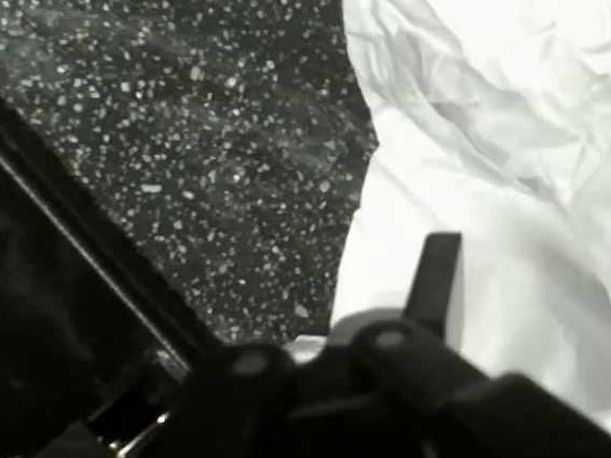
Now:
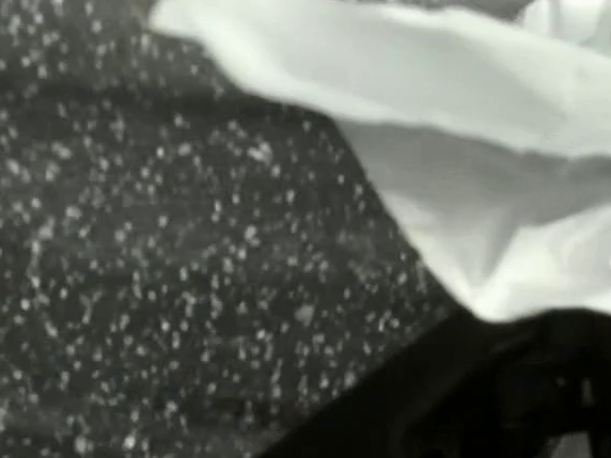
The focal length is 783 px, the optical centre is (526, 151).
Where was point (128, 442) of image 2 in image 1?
[230, 82]
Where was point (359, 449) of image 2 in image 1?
on the gripper
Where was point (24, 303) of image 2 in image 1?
out of view
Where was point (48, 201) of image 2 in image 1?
out of view
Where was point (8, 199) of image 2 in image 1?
out of view
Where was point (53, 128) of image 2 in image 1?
out of view
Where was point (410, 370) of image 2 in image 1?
on the gripper
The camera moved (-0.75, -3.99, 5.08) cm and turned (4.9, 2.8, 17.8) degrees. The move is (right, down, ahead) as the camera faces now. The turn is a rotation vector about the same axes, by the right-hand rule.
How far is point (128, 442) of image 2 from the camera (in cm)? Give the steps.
Match in image 1: (230, 82)
Lens distortion: small
Without the rotation = (230, 82) rotated by (-4.9, -2.8, -17.8) degrees = (189, 249)
Parallax in y = 249 − 442 = -193 px
Pixels from centre = 249 − 151 = 98 px
Depth = (focal length × move down − pixels from centre × move ahead) / parallax = (783 × (-3.99) − 98 × 5.08) / (-193) = (-3124.17 − 497.84) / (-193) = -3622.01 / (-193) = 18.8 cm
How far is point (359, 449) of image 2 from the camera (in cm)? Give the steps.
Match in image 1: it moves with the camera, so can't triangulate
Estimated depth ≈ 9.1 cm
